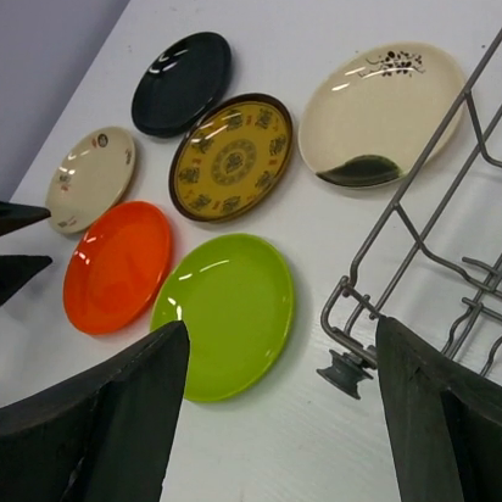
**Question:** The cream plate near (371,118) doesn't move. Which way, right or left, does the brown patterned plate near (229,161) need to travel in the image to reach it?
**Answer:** right

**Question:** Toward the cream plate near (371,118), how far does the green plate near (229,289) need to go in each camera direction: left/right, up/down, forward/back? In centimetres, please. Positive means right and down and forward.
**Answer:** +12.6, -15.3, +0.1

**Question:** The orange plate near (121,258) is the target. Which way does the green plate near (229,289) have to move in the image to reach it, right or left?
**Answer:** left

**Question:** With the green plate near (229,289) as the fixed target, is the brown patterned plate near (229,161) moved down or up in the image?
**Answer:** down

